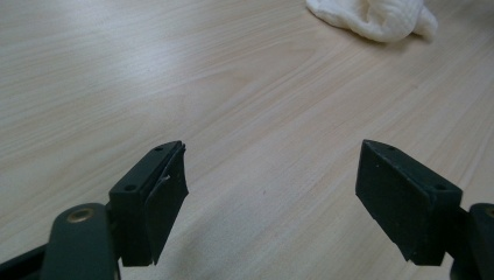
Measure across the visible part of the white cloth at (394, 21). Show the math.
Actual span ≈ 11.0 cm
Opposite edges: (325, 21), (436, 21)
Apparent span = 436 - 325 = 111 px
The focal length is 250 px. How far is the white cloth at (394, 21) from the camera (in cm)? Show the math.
Distance = focal length · actual span / apparent span = 250 · 11.0 / 111 = 24.8 cm
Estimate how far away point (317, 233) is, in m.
0.137
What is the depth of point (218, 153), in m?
0.161
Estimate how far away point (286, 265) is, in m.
0.126
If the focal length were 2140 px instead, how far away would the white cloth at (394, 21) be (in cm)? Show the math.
Distance = focal length · actual span / apparent span = 2140 · 11.0 / 111 = 212.1 cm
